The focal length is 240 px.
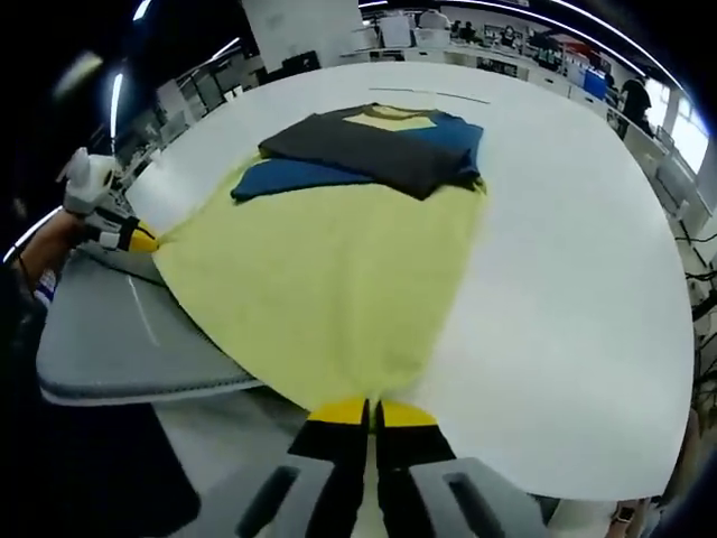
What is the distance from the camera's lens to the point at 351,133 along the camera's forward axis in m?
0.282

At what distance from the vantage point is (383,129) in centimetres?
28.0

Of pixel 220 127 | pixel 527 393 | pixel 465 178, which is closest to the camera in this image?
pixel 527 393

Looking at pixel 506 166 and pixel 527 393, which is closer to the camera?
pixel 527 393

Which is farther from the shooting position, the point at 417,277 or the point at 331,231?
the point at 331,231

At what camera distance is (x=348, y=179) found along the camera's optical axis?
0.231 m

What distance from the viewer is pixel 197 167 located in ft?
1.321

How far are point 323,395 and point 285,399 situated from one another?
3.5 centimetres

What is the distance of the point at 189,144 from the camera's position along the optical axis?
0.622 metres

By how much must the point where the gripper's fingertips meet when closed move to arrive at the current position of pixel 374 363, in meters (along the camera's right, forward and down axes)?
(-0.008, 0.004, -0.012)

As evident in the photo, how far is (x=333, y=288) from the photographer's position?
0.532 feet

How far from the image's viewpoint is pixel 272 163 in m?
0.282

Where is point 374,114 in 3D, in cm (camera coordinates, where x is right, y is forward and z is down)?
(1.0, 31.8, -29.2)

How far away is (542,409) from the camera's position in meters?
0.108

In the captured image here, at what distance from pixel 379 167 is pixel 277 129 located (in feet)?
1.053

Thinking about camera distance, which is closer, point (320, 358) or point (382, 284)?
point (320, 358)

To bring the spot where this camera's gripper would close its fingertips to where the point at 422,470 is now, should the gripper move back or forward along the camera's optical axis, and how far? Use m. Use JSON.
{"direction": "back", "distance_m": 0.074}

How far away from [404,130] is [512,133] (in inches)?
6.95

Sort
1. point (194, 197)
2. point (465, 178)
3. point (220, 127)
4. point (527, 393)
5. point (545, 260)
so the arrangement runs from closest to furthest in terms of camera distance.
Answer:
1. point (527, 393)
2. point (545, 260)
3. point (465, 178)
4. point (194, 197)
5. point (220, 127)

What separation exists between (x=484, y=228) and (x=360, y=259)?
109mm

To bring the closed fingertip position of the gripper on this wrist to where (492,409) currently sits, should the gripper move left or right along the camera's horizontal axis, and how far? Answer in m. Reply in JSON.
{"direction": "right", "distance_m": 0.064}

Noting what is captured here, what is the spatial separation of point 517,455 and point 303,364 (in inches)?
5.91

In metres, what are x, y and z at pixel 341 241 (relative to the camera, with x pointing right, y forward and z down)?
(-0.022, 0.184, -0.037)

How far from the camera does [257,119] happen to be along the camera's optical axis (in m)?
0.478

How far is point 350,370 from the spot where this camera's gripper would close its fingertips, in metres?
0.024

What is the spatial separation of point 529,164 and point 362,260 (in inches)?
10.05

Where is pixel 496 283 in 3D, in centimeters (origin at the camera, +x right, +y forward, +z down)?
(9.4, 15.6, -0.4)
